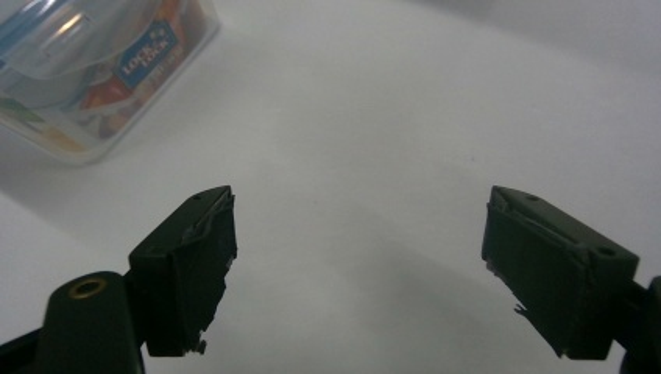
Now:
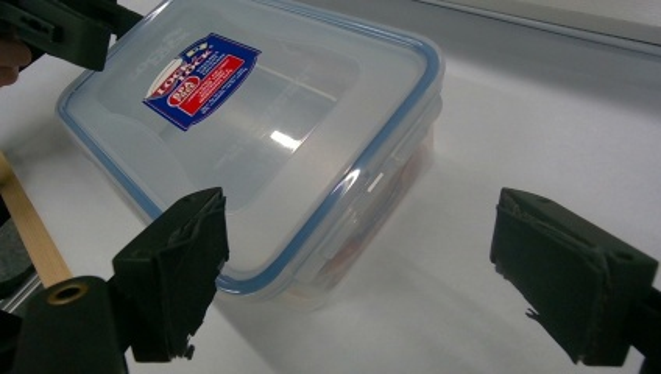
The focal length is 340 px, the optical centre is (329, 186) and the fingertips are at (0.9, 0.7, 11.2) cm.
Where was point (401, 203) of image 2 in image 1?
[189, 65]
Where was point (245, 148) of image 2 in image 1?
out of view
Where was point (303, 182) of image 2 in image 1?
out of view
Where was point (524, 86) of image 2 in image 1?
out of view
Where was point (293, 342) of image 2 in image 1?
[67, 194]
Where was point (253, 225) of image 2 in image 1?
out of view
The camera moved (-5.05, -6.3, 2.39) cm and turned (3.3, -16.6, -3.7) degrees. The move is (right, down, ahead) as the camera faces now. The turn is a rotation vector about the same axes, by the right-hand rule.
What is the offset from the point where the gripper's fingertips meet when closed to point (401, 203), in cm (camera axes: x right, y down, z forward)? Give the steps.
Same point in image 1: (189, 65)
Lens distortion: small
Without the rotation = (189, 65) rotated by (-3.3, 16.6, 3.7) degrees = (303, 89)
Parallax in y = 89 - 203 = -114 px
Pixels from centre = 89 - 186 = -97 px
Depth = (focal length × move down - pixels from centre × move ahead) / parallax = (340 × (-6.3) - (-97) × 2.39) / (-114) = (-2142 - (-231.83)) / (-114) = -1910.17 / (-114) = 16.8 cm
Right of the camera = (x - centre x) × depth / focal length = (401 - 329) × 16.8 / 340 = 3.6 cm
Down from the camera = (y - centre y) × depth / focal length = (203 - 186) × 16.8 / 340 = 0.8 cm
From the fingertips = (right, down, depth) - fingertips = (3.6, 0.8, 16.8) - (0.9, 0.7, 11.2) = (2.7, 0.1, 5.6) cm
Between the fingers? no
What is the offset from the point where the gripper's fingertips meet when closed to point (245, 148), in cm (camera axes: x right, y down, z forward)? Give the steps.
Same point in image 1: out of view, so can't triangulate
Depth ≈ 13.6 cm
Right of the camera = (x - centre x) × depth / focal length = (245 - 329) × 13.6 / 340 = -3.4 cm
Down from the camera = (y - centre y) × depth / focal length = (148 - 186) × 13.6 / 340 = -1.5 cm
From the fingertips = (right, down, depth) - fingertips = (-3.4, -1.5, 13.6) - (0.9, 0.7, 11.2) = (-4.3, -2.2, 2.4) cm
Between the fingers? no
